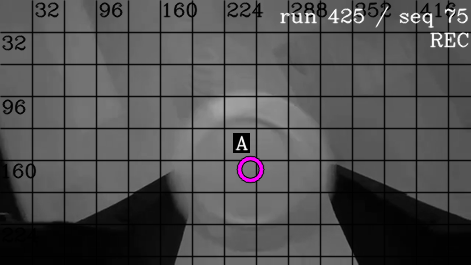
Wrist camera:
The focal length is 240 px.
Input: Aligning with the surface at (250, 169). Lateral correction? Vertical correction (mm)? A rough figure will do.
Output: 6 mm to the left, 16 mm up
